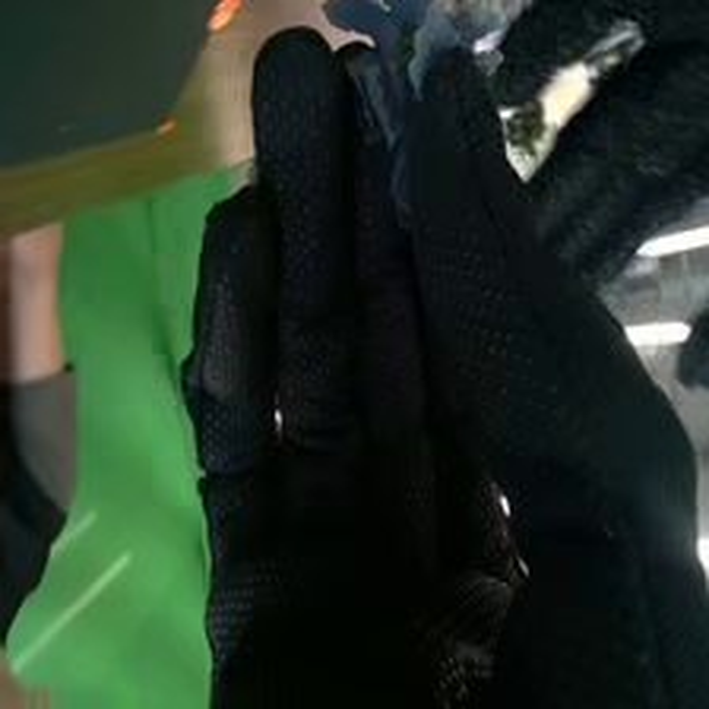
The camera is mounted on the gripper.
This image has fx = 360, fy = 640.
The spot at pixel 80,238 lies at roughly 105.0 cm from the camera.
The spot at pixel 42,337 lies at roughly 64.9 cm from the camera.
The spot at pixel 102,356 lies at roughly 107.3 cm from the camera.
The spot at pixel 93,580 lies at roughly 103.5 cm from the camera.
